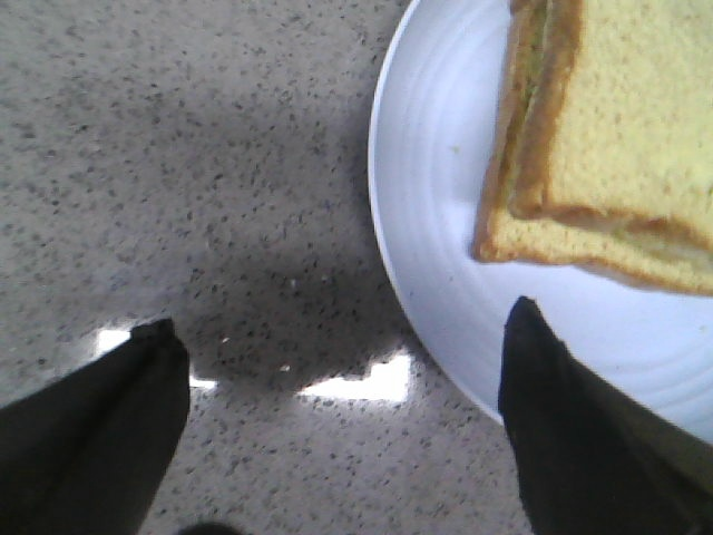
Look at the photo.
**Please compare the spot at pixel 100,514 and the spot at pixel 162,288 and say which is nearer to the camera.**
The spot at pixel 100,514.

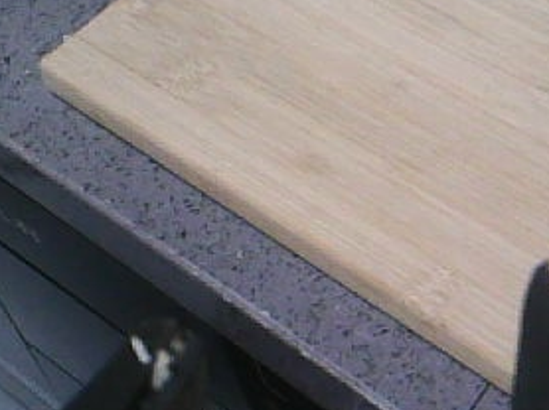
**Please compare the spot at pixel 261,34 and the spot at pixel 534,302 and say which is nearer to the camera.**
The spot at pixel 534,302.

